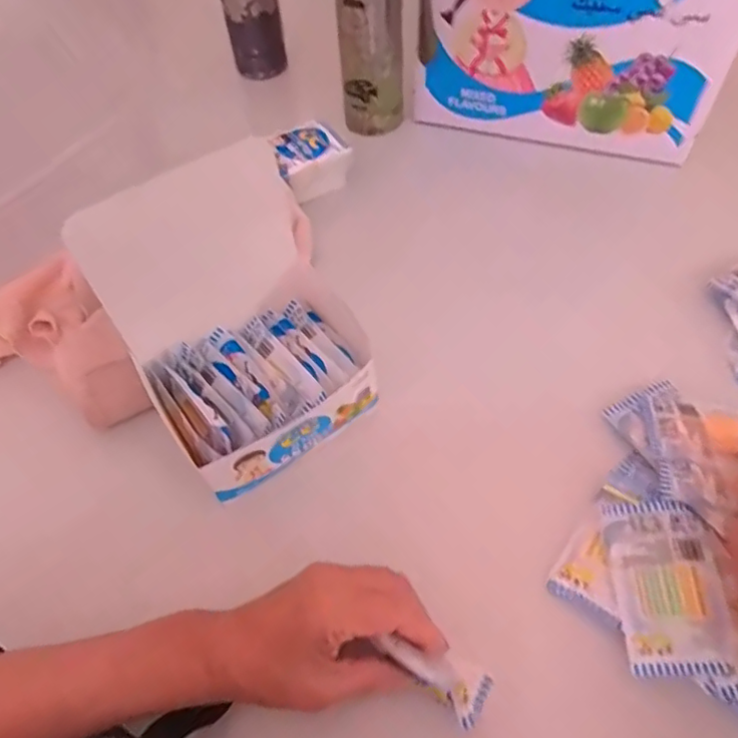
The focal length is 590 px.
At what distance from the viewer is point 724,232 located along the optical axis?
582mm

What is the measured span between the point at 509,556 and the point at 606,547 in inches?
8.77

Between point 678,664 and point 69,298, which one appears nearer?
point 678,664

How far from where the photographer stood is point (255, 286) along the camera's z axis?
0.482 meters

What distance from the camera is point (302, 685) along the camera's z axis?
0.324 m

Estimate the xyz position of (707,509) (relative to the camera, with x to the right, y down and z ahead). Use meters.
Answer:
(0.226, 0.094, 0.397)

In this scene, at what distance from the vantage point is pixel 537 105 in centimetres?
62.8

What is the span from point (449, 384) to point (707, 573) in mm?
317

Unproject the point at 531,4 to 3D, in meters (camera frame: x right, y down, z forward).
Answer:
(0.150, -0.336, 0.548)

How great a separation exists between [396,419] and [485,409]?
0.315ft

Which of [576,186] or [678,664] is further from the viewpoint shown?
[576,186]

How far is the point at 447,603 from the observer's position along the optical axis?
1.959 ft

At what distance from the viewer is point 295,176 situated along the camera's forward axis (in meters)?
0.587

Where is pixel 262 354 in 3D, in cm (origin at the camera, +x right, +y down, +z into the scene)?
(-8.3, -1.1, 46.0)

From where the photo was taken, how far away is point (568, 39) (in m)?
0.560

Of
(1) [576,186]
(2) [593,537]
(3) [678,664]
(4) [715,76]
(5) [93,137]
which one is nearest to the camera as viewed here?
(3) [678,664]

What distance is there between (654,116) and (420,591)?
0.527 m

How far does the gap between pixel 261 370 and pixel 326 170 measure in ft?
0.840

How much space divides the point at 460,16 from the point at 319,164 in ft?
0.650

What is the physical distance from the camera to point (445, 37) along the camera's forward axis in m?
0.599

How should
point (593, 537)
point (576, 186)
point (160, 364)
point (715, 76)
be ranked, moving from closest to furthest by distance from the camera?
1. point (593, 537)
2. point (160, 364)
3. point (715, 76)
4. point (576, 186)

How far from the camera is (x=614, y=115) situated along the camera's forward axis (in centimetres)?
60.9

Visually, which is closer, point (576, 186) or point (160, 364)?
point (160, 364)
